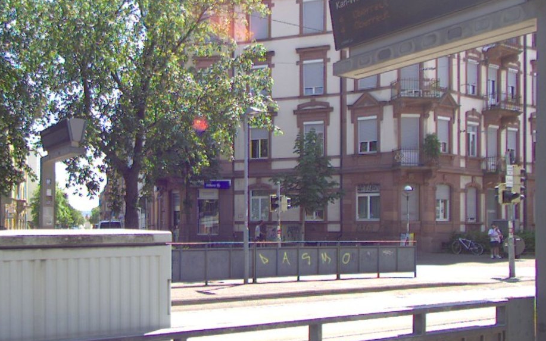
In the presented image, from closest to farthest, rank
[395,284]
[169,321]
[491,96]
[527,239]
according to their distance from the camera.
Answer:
[527,239], [169,321], [395,284], [491,96]

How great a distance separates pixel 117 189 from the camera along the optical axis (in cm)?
2279

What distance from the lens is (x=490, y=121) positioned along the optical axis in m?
39.9

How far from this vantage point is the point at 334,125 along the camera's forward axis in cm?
3642

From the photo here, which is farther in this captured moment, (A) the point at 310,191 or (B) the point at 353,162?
(B) the point at 353,162

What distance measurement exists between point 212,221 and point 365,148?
14.8 meters

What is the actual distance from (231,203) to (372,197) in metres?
8.44

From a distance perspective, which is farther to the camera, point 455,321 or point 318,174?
point 318,174

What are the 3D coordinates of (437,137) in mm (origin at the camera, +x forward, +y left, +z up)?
(36450, -9264, 1714)

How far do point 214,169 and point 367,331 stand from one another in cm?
2537

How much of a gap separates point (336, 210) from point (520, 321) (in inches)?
1277

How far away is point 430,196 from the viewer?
3547 cm

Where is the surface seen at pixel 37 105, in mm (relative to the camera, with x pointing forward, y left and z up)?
(21079, 8803, 2392)

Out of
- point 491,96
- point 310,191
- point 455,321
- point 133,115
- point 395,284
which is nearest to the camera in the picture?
point 455,321

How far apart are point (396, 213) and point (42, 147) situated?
86.2 ft

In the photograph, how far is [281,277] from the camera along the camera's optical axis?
49.1 ft

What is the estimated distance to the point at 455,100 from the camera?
37655mm

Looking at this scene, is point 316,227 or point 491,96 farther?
point 491,96

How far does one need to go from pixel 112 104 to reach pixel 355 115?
17.7 metres

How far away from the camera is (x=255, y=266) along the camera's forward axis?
48.0 feet

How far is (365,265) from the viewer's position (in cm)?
1704

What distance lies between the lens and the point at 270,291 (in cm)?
1240

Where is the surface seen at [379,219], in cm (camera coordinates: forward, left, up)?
(3474, -587, -273)
